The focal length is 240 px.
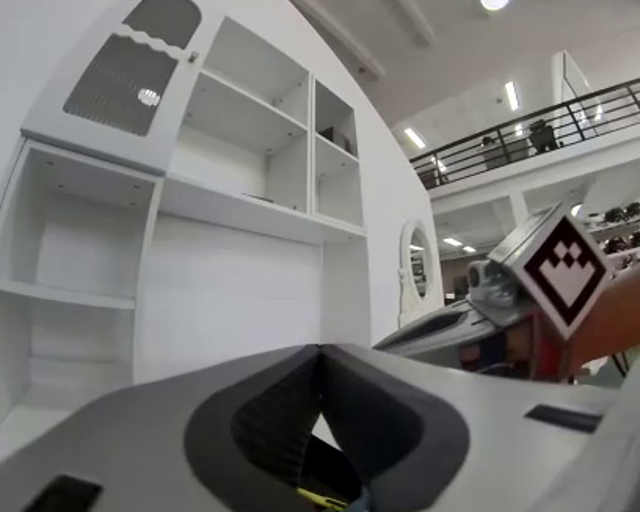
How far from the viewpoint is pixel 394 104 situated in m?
4.205

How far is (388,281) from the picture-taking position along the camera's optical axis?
1.393m

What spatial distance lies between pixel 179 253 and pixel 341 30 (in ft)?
15.926

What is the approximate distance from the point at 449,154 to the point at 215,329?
4809 millimetres

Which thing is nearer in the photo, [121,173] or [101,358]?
[121,173]

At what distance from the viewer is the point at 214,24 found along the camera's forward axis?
0.449 m

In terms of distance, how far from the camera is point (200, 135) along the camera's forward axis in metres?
0.660

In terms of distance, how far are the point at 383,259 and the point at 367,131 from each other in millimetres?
887

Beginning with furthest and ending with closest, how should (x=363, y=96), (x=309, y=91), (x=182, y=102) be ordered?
(x=363, y=96), (x=309, y=91), (x=182, y=102)

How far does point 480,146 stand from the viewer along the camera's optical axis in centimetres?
352.0

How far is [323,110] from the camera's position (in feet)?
3.053

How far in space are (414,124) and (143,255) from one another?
5545 mm

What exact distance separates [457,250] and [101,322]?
666.7cm

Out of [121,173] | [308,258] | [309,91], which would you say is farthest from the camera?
[308,258]

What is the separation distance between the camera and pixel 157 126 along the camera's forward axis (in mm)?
369

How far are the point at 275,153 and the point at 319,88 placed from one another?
13.25 inches

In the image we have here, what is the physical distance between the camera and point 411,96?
12.986ft

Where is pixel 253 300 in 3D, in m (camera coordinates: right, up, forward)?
(-0.221, -0.152, 0.769)

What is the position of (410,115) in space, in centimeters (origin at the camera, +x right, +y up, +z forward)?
(181.7, 271.6, 405.7)

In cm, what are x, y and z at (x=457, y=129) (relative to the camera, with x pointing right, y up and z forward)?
(301.5, 265.5, 434.6)

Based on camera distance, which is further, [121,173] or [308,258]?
[308,258]

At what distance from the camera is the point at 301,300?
91.6cm

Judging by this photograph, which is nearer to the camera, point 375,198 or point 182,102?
point 182,102
